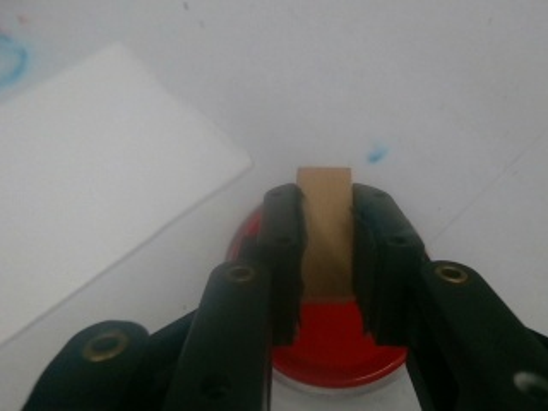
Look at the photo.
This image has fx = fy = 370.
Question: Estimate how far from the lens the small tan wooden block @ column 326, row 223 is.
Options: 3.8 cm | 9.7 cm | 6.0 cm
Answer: 9.7 cm

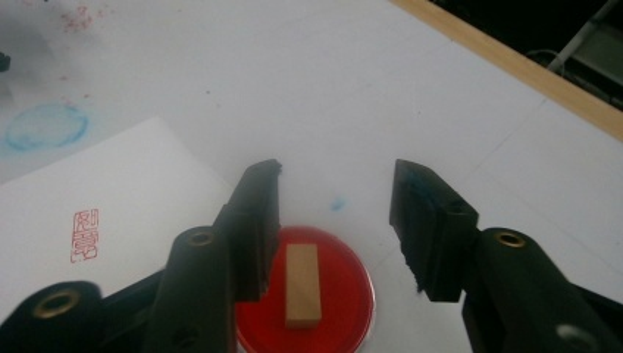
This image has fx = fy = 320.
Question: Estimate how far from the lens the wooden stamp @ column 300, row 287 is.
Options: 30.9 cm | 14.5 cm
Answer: 14.5 cm

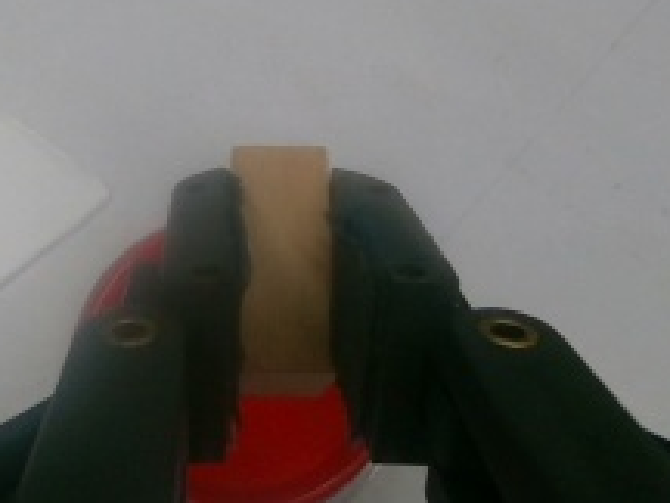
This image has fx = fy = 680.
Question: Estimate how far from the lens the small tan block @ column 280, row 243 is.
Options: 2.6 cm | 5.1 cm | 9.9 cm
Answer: 9.9 cm

